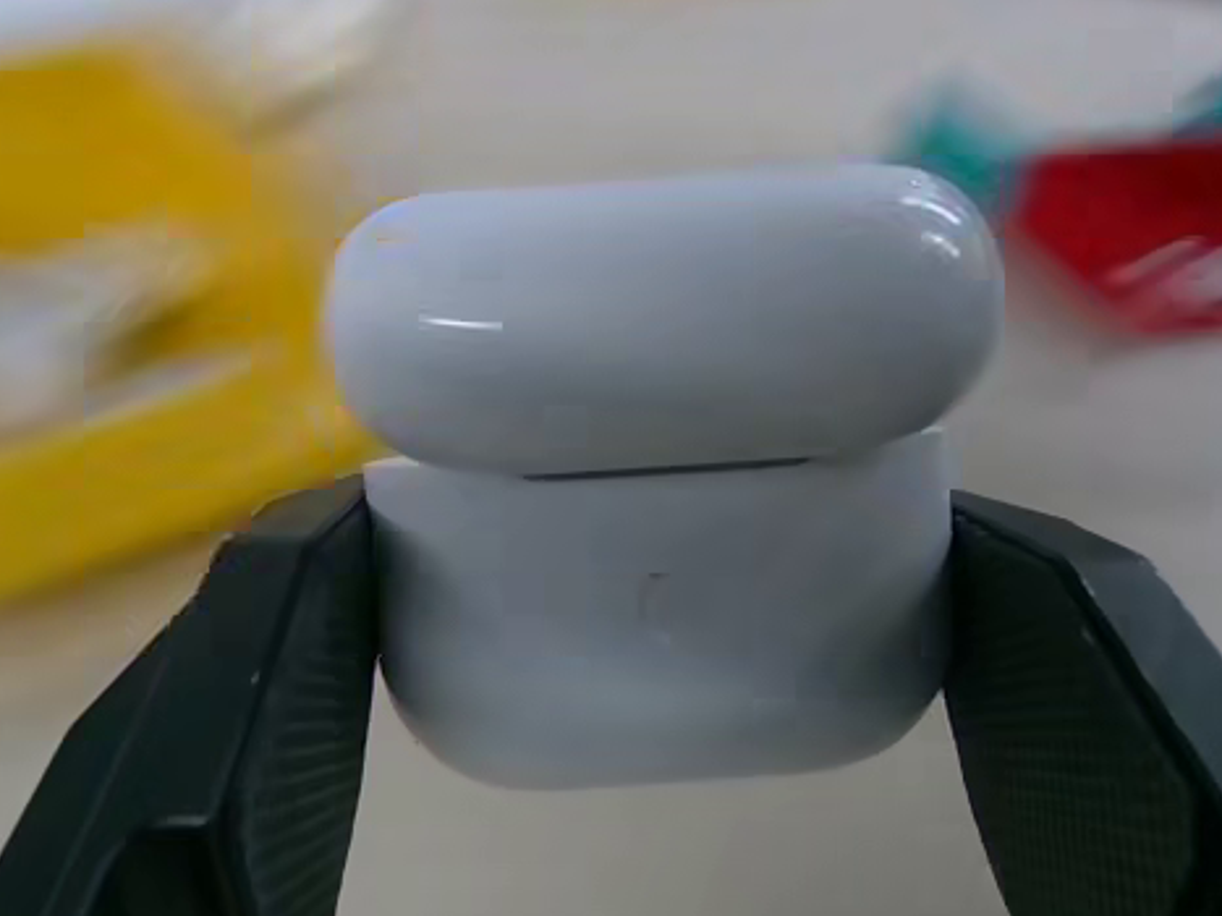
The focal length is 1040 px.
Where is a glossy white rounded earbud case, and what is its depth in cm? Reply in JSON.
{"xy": [665, 519], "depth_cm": 8.5}
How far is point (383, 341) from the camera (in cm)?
7.9
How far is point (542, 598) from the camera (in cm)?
8.6
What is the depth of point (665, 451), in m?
0.081
